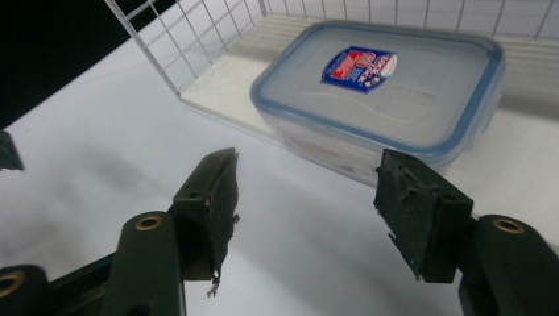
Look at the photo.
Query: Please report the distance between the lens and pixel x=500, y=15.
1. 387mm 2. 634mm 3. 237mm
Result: 3
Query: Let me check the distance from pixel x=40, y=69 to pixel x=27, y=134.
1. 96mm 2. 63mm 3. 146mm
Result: 3
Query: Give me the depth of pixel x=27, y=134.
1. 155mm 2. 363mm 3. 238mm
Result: 2
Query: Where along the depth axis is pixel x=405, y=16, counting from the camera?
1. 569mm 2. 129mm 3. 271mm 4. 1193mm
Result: 3
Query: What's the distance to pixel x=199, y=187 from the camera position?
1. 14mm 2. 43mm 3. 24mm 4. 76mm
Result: 4
